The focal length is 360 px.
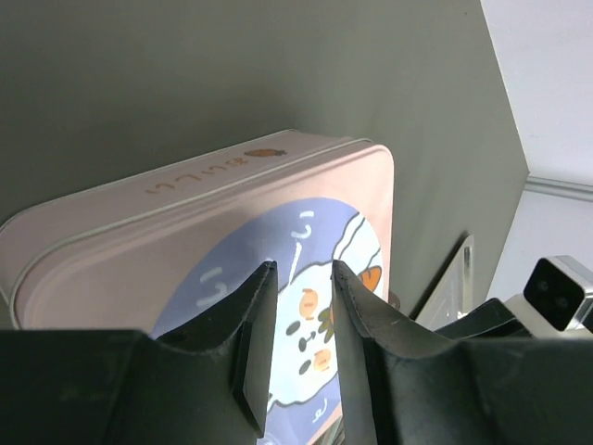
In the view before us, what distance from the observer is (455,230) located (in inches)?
21.41

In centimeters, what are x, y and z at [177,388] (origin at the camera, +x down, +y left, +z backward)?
(2.1, 1.6, -4.5)

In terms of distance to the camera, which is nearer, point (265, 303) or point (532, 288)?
point (265, 303)

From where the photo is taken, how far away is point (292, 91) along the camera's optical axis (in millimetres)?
228

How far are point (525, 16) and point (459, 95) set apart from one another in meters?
0.109

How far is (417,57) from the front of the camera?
0.332 metres

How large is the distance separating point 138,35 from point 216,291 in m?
0.114

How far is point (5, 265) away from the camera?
113mm

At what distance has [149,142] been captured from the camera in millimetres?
169

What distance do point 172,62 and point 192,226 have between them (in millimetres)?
88

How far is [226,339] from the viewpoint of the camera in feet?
0.234

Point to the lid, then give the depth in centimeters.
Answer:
(303, 269), 18.0 centimeters

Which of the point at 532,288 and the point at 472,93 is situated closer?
the point at 532,288

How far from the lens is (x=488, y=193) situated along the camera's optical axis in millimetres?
630

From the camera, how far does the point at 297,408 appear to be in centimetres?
21.1

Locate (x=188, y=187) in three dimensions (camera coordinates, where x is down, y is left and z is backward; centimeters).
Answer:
(-1.4, 4.6, -14.7)

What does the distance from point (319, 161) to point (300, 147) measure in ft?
0.075

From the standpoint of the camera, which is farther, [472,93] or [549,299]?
[472,93]
